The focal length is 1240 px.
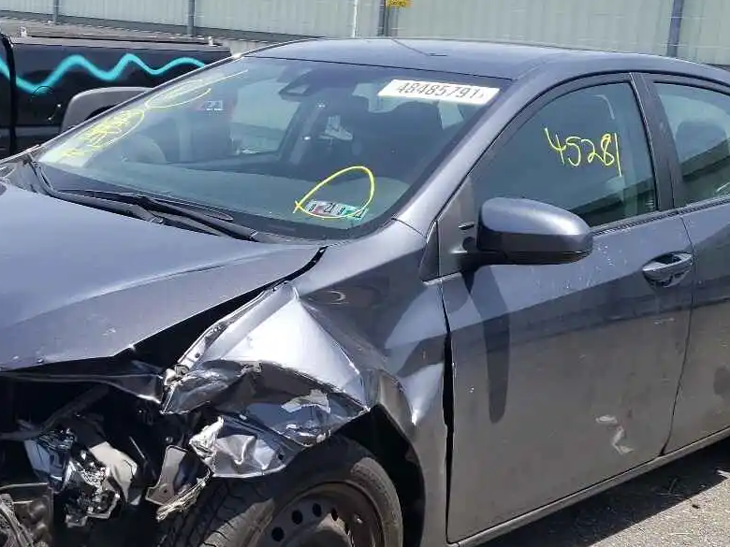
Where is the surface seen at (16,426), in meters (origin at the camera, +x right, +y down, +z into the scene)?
(-0.83, 0.37, 2.90)

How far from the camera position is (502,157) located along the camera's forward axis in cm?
379

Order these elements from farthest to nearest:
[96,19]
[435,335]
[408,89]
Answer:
[96,19] > [408,89] > [435,335]

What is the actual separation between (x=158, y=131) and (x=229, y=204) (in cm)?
72

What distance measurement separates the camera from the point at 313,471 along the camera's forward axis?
3.04 meters

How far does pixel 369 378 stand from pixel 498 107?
112 centimetres

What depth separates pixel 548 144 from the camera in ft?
13.0

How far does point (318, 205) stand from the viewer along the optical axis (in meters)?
3.61

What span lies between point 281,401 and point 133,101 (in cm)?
210

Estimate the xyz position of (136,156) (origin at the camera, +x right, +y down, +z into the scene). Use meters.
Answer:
(-0.77, -0.39, 4.14)

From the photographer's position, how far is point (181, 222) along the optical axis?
11.5 ft

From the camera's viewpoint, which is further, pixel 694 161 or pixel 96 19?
pixel 96 19

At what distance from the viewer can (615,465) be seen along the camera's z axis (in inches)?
165

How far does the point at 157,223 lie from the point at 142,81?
15.9ft

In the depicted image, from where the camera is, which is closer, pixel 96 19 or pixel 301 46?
pixel 301 46

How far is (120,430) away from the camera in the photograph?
300 centimetres

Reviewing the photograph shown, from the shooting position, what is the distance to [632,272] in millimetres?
4054

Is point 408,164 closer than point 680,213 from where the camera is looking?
Yes

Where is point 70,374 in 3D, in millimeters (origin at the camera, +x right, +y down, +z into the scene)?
(-683, 234, 2838)

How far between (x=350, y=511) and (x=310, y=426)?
0.38 metres

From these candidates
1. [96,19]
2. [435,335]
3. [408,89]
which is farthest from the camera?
[96,19]

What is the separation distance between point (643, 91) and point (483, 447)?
1576 millimetres

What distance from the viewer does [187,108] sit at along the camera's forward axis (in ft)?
14.4
